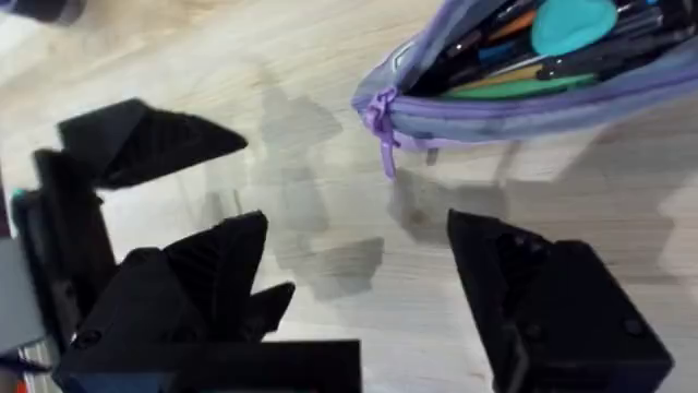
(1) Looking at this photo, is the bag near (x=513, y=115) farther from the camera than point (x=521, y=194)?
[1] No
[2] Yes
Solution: [1]
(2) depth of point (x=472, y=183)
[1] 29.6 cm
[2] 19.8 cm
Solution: [1]
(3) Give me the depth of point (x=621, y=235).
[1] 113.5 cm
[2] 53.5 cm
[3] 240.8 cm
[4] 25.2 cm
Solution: [4]
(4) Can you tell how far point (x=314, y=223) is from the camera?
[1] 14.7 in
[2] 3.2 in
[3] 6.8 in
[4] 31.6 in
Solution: [1]
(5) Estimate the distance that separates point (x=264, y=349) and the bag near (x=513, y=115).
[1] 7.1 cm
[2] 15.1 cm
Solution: [2]
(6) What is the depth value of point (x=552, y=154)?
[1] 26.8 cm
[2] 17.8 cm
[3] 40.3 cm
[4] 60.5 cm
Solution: [1]
